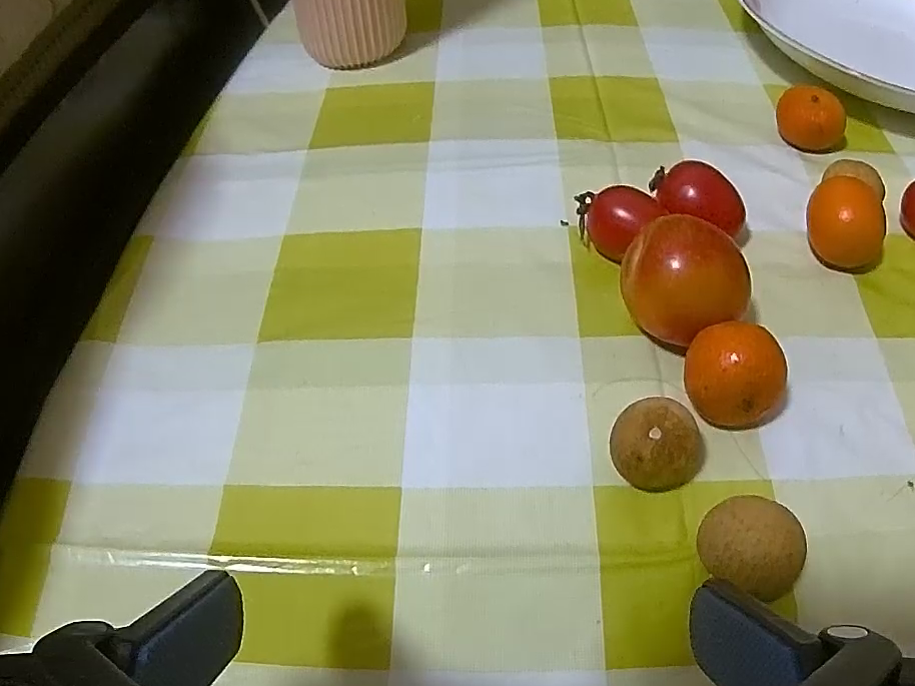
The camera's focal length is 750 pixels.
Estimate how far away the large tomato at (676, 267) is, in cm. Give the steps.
Real size ~ 3.8 cm
Opposite edges: (651, 220), (708, 325)
Size in pixels = sqrt((708 - 651)**2 + (325 - 220)**2) = 119 px
Depth = focal length * real size / size in pixels = 750 * 3.8 / 119 = 23.9 cm
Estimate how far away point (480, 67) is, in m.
0.359
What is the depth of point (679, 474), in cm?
21.0
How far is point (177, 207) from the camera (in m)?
0.306
